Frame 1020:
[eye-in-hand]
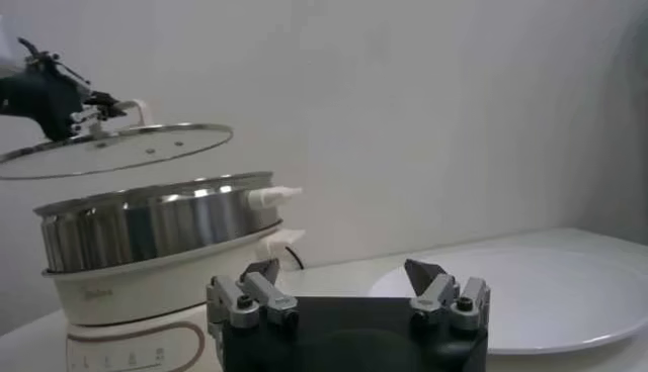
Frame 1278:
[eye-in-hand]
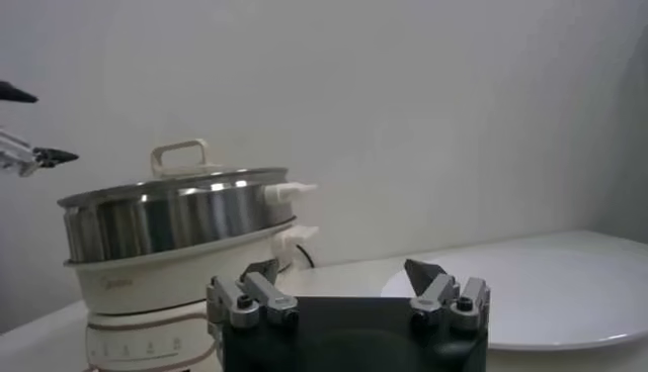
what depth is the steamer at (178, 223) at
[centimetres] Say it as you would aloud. thirty-four centimetres
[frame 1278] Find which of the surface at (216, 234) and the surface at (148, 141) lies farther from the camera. the surface at (148, 141)
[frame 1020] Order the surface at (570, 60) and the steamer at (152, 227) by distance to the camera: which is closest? the steamer at (152, 227)
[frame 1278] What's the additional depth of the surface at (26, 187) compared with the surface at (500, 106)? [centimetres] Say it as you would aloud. eleven centimetres
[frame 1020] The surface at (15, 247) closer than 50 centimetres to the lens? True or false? false
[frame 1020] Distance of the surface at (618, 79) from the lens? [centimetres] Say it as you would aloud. seventy-two centimetres
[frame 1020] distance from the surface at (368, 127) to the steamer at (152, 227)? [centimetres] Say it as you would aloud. fifty-two centimetres
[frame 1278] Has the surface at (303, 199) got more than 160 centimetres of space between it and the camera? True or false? false
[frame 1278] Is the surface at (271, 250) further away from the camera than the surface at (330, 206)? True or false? false
